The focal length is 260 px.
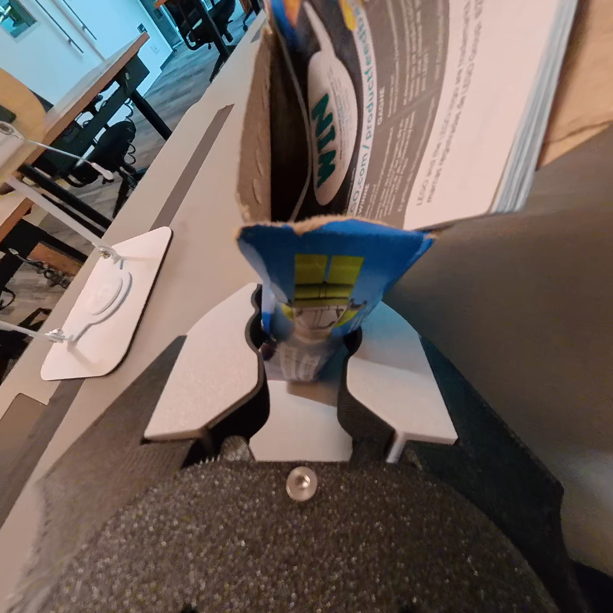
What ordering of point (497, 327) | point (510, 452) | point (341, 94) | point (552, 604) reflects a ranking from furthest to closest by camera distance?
point (497, 327) → point (341, 94) → point (510, 452) → point (552, 604)

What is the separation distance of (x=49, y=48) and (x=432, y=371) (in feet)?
19.241

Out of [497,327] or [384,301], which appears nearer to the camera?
[497,327]

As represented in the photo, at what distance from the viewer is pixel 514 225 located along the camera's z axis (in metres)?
0.184

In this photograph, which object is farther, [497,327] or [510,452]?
[497,327]

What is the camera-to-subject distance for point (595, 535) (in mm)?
111

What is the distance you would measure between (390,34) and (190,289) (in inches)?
11.52

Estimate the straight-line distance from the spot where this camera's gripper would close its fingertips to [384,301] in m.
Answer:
0.083

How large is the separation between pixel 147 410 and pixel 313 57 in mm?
120

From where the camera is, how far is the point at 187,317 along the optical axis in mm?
283

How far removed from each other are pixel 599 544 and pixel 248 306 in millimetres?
180

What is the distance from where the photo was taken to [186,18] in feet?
7.991

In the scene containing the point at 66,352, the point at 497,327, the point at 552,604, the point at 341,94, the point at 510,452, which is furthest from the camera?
the point at 66,352

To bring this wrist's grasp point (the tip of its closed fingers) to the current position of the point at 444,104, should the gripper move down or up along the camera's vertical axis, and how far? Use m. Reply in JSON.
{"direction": "up", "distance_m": 0.032}

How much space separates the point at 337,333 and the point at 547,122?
0.233ft

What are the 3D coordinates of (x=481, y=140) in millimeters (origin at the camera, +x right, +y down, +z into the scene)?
(31, -30, 46)

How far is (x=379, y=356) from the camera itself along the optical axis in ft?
0.276

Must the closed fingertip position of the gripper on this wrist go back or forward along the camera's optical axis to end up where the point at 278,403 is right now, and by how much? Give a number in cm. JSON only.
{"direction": "forward", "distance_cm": 5.2}

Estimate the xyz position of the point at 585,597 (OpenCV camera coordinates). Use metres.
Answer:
(0.107, 0.112, 0.099)

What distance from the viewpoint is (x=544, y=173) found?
19.2 centimetres

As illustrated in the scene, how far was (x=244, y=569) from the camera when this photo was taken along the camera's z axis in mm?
39

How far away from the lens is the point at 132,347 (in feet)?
0.978

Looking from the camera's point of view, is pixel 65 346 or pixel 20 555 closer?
pixel 20 555

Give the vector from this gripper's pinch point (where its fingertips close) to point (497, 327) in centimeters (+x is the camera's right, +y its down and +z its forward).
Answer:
(12.0, 2.2, 1.7)

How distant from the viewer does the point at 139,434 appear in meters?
0.060

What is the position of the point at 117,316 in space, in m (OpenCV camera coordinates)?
(-0.244, 0.013, 0.332)

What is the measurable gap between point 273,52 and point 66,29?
5993 millimetres
